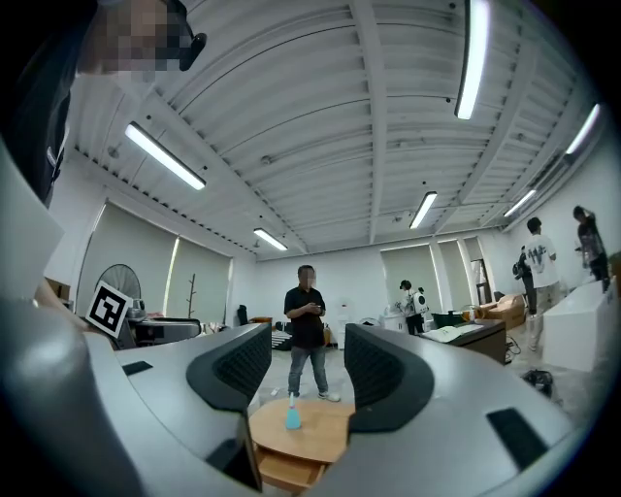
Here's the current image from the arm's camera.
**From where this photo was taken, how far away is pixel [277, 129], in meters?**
1.277 meters, roughly.

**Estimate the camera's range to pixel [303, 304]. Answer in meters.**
It's about 1.513 meters away.

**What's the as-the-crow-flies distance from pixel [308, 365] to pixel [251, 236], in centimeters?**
roughly 316.6 centimeters

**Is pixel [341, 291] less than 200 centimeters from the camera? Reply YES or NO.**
NO

